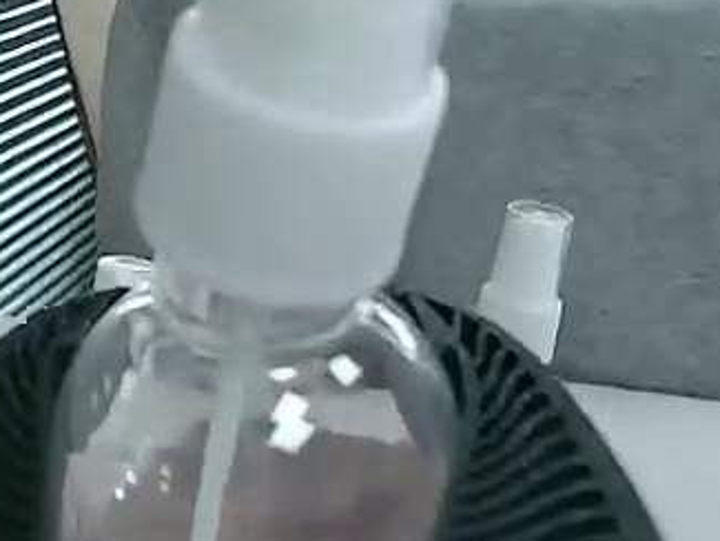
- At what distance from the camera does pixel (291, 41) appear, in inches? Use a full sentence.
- In this image, the depth of pixel (291, 41) is roughly 3.3 inches.
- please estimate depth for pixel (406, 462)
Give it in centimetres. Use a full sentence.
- In camera coordinates, pixel (406, 462) has a depth of 11.0 centimetres.
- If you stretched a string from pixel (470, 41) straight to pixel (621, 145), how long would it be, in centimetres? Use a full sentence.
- Pixel (470, 41) and pixel (621, 145) are 9.0 centimetres apart.
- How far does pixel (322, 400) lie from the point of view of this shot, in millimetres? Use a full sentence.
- The range from the camera to pixel (322, 400) is 107 millimetres.
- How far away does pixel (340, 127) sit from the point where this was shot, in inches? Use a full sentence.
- The distance between the lens and pixel (340, 127) is 3.5 inches.
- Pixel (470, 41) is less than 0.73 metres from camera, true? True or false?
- true
